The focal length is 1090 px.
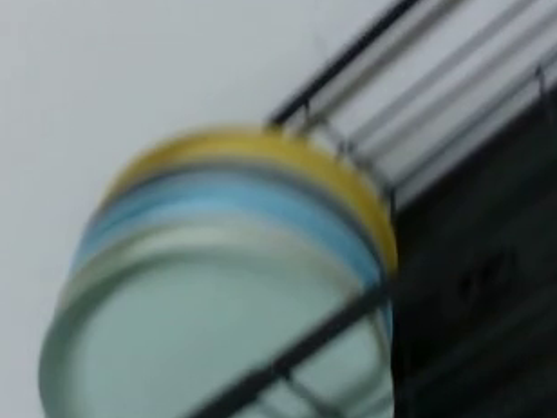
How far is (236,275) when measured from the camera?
524 millimetres

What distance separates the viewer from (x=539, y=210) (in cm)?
59.3

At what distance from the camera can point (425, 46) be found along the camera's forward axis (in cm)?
69.2

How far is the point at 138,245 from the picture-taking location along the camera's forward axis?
526 mm

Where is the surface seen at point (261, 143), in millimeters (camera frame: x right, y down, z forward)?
(-9, -34, 582)

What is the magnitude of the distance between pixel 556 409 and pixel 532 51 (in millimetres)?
286

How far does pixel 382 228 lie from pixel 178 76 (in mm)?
196

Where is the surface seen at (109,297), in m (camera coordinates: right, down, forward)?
(-0.084, 0.044, 0.539)

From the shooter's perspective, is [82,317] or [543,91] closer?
[82,317]

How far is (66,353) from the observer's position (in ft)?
1.836

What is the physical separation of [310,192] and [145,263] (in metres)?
0.094

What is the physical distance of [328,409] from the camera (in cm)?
49.7

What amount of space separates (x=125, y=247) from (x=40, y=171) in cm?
25.5

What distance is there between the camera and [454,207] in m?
0.674

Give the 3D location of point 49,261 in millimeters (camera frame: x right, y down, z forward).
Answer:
(-169, 38, 803)

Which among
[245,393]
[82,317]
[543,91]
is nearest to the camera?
[245,393]

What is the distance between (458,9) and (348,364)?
0.842ft

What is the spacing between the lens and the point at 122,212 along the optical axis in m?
0.570

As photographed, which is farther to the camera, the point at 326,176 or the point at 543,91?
the point at 543,91

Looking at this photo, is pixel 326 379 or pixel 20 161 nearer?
pixel 326 379

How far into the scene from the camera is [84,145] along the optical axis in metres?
0.748

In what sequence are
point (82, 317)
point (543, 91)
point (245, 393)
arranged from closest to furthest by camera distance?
1. point (245, 393)
2. point (82, 317)
3. point (543, 91)

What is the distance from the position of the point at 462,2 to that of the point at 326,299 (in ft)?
0.795
